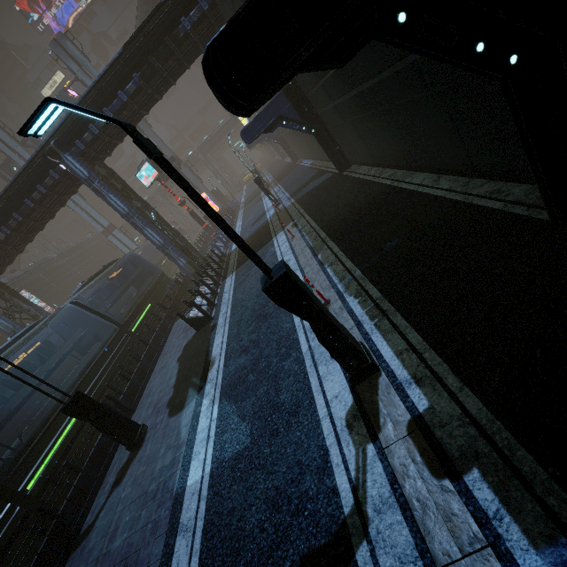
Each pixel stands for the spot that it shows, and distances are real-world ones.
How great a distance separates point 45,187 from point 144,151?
20.8 meters

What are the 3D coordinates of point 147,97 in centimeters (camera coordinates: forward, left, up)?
(1736, 833, 1142)

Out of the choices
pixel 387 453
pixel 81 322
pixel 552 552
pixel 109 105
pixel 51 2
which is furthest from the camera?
pixel 51 2

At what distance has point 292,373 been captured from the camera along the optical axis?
6367 millimetres

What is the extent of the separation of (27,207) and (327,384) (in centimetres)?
2304

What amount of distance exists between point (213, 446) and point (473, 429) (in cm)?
530

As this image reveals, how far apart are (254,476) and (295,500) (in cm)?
110

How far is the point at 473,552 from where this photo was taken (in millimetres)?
2703

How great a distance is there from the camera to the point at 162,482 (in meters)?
6.77

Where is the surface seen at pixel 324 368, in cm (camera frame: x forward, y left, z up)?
(581, -84, -173)

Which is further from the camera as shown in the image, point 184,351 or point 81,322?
point 81,322

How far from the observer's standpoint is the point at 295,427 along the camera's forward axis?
17.2 feet

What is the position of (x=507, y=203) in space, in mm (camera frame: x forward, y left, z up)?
(5613, -4429, 1588)

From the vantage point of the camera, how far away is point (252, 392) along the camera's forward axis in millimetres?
6883

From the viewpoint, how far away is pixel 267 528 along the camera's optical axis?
4246 millimetres

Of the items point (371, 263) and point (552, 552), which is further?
point (371, 263)

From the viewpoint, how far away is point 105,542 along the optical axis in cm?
661

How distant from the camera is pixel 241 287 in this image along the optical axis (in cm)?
1320

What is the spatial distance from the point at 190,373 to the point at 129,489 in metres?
3.55

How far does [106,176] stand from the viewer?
2058 centimetres

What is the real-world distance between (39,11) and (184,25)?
10914cm

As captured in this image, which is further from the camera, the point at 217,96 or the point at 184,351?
the point at 184,351

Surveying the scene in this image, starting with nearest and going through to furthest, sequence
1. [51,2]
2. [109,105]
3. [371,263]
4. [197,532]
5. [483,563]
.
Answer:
[483,563] < [197,532] < [371,263] < [109,105] < [51,2]
